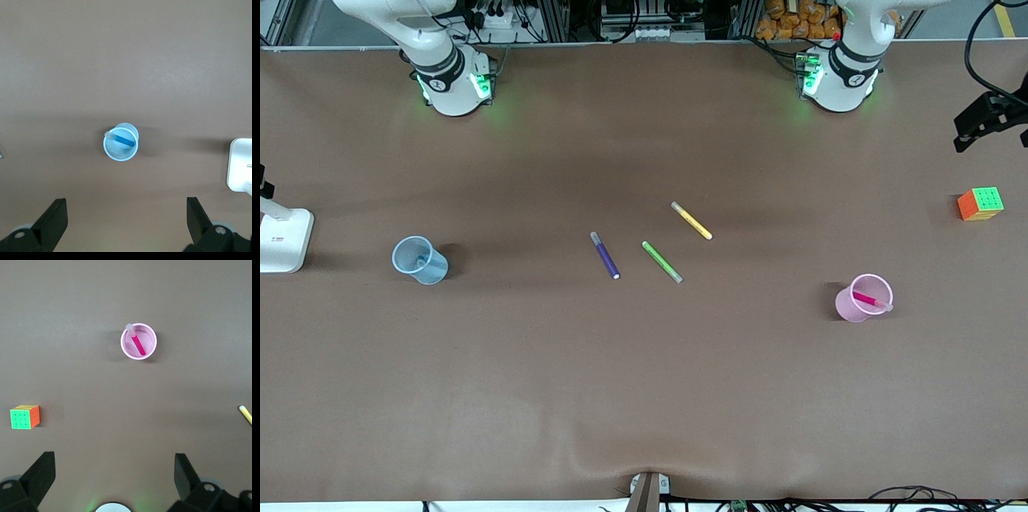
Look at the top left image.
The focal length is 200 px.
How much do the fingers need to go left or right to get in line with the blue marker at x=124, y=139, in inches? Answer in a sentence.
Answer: The left/right displacement of the blue marker at x=124, y=139 relative to the tool tip is 1.2 inches to the left.
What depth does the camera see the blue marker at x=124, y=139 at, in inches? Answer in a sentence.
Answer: The blue marker at x=124, y=139 is at a depth of 23.1 inches.
